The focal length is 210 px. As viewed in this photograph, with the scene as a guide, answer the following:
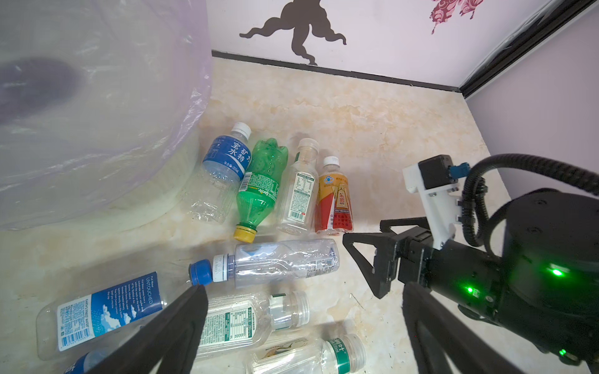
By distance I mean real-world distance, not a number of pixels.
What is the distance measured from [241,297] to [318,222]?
0.151 meters

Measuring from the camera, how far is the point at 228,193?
0.310m

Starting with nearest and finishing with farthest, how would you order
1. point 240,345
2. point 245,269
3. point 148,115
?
point 148,115 → point 240,345 → point 245,269

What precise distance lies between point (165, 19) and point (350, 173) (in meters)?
0.380

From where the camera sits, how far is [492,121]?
65.9cm

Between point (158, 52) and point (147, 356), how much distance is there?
0.431 feet

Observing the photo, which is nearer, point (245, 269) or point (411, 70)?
point (245, 269)

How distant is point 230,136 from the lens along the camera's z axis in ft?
1.071

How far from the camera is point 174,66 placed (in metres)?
0.129

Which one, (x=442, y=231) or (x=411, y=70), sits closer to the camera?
(x=442, y=231)

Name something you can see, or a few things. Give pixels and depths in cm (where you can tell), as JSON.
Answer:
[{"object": "blue-labelled bottle", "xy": [226, 159], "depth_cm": 30.9}, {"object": "clear white-labelled bottle", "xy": [300, 194]}, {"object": "crumpled clear bottle", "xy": [285, 262]}, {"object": "green bottle", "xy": [262, 184], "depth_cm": 31.4}]

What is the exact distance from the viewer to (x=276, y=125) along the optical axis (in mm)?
433

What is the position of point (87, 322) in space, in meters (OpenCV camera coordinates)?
(-0.223, 0.140, 0.216)

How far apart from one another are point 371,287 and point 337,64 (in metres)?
0.522

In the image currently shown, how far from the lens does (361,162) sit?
1.516 feet

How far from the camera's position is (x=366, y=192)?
17.23 inches

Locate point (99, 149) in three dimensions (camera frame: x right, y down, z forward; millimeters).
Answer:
(-112, -15, 115)

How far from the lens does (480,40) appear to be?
0.585 metres
